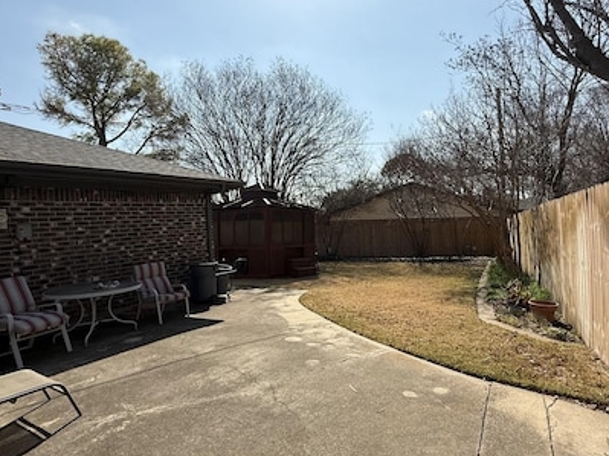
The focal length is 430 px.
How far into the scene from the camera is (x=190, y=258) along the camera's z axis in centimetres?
963

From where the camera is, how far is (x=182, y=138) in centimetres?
2422

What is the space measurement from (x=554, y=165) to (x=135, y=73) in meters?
19.9

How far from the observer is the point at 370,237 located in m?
22.6

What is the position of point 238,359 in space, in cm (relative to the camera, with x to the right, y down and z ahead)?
(-79, 160, 518)

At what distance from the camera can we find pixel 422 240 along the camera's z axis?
21.9 m

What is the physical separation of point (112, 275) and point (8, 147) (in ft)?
8.18

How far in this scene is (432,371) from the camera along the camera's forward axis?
14.9 feet

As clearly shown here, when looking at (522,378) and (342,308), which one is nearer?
(522,378)

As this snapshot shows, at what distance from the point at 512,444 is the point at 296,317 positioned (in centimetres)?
486

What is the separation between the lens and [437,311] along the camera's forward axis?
773 centimetres

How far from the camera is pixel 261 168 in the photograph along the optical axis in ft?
80.4

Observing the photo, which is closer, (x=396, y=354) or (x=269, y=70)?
(x=396, y=354)

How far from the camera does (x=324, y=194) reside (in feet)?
81.8

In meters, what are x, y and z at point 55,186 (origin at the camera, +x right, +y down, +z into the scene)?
(-3.88, -0.62, 7.09)

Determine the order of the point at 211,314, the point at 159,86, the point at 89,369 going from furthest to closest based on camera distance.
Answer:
the point at 159,86 > the point at 211,314 > the point at 89,369

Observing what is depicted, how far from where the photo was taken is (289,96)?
78.6ft

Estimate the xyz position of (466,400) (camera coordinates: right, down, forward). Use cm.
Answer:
(147, 157, 375)

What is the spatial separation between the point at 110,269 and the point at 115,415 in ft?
15.0

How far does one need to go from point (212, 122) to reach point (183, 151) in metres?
2.25

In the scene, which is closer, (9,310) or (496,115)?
(9,310)

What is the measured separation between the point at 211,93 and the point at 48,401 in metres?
21.7

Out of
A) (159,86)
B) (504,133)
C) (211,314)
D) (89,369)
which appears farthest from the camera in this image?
(159,86)
